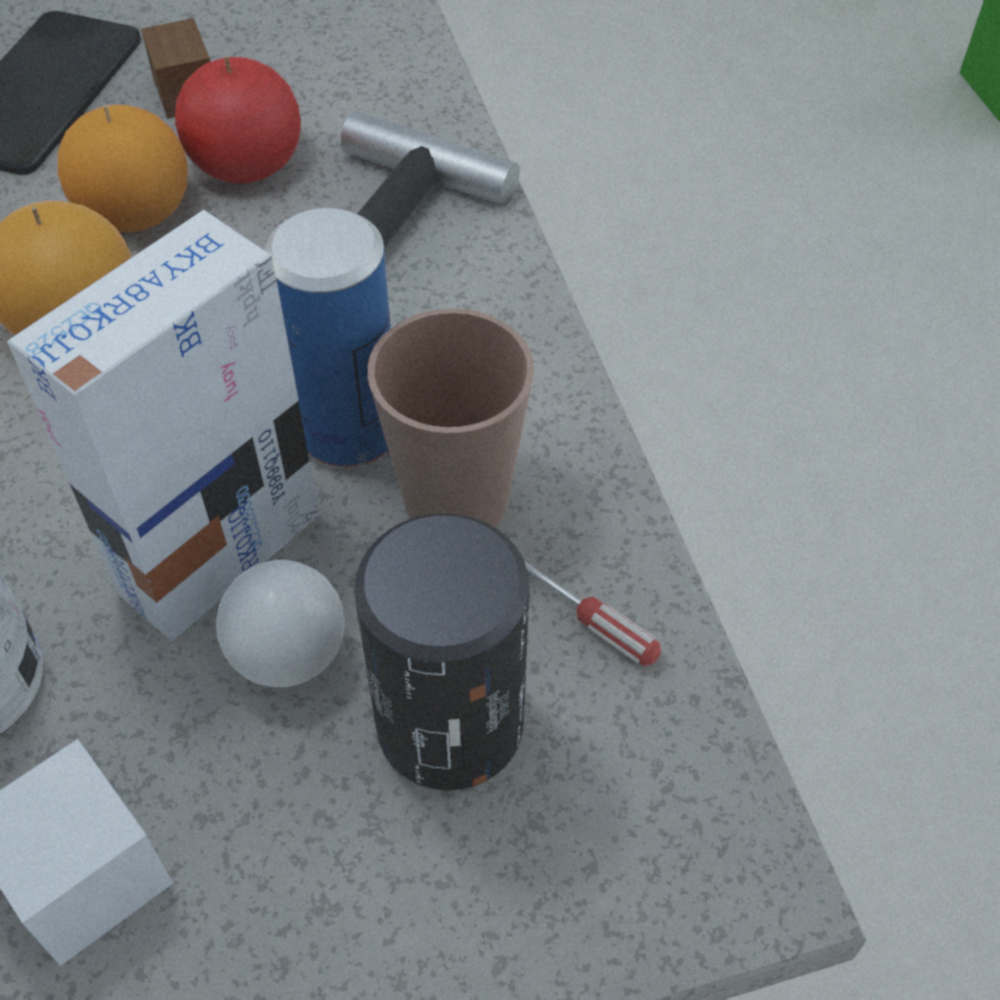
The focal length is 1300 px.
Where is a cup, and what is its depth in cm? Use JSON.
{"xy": [452, 390], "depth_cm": 63.7}
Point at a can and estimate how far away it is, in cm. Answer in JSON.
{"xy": [445, 647], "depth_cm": 47.1}
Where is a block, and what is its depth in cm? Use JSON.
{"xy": [173, 58], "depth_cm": 81.6}
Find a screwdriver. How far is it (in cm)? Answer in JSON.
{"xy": [609, 625], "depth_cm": 60.2}
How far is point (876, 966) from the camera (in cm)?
126.2
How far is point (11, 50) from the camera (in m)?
0.869
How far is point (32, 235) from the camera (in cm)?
66.9
